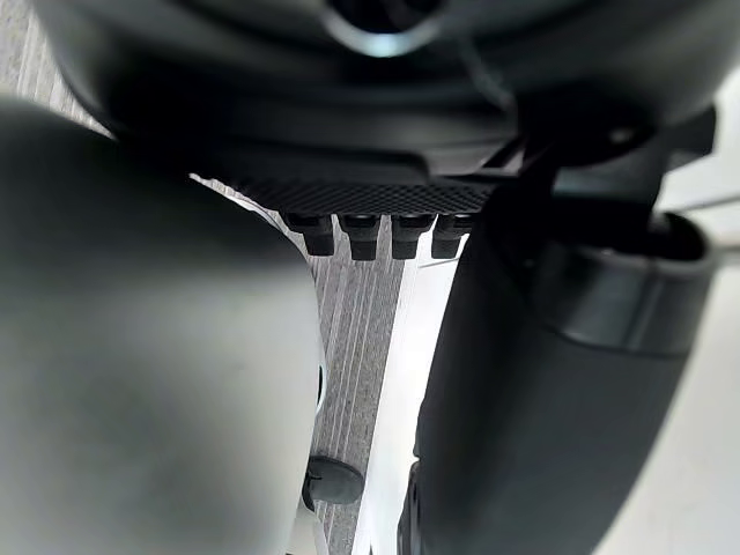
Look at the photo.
Prompt: What's the z-distance of the surface at (146, 214) from the camera?
A: 7.3 cm B: 3.4 cm
Response: A: 7.3 cm

Prompt: How much is the distance from the surface at (182, 497) to the surface at (697, 475)?
A: 8.4 cm B: 17.9 cm
Response: B: 17.9 cm

Prompt: How far back from the lens is the surface at (21, 348)?
A: 7.9 cm B: 11.9 cm
Response: A: 7.9 cm

Prompt: depth of the striped floor near (359, 335)
A: 184.4 cm B: 108.7 cm C: 64.0 cm
Response: C: 64.0 cm

Prompt: distance from camera to the surface at (191, 311)?
A: 27.8 cm B: 15.5 cm C: 8.7 cm D: 4.9 cm
Response: C: 8.7 cm

